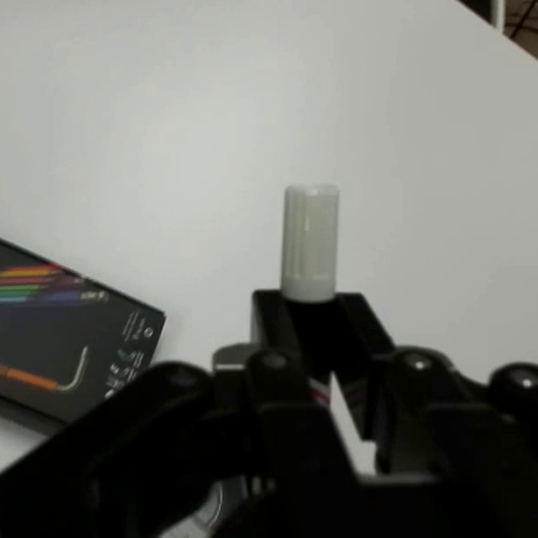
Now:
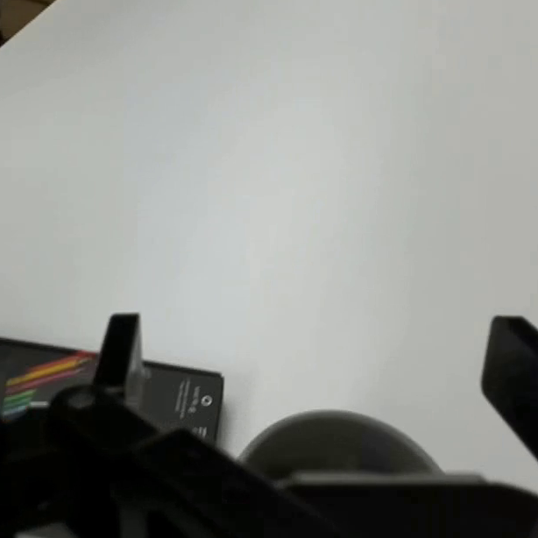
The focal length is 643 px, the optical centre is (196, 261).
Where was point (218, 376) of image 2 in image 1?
[162, 314]
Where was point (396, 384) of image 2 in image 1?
hidden
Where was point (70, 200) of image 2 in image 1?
[61, 120]
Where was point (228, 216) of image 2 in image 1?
[196, 176]
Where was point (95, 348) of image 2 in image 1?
[60, 261]
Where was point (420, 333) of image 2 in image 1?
hidden
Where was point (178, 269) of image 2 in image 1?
[144, 211]
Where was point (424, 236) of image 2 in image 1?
[349, 240]
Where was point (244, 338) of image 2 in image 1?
[186, 286]
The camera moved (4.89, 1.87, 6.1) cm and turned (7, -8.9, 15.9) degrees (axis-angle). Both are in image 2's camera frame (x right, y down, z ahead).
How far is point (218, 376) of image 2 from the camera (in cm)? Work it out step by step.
Same point in image 1: (162, 314)
Lens distortion: small
Corrected for the turn = (162, 314) rotated by (-7, 8.9, -15.9) degrees = (289, 387)
Shift in x = 289 − 218 = 71 px
Pixels from centre = 289 − 196 = 93 px
Depth = (focal length × move right − pixels from centre × move ahead) ÷ shift = (643 × 4.89 − 93 × 6.1) ÷ 71 = (3144.27 − 567.3) ÷ 71 = 2576.97 ÷ 71 = 36.3 cm
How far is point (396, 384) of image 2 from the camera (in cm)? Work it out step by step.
Same point in image 1: hidden, so can't triangulate
Depth by eye ≈ 39.7 cm
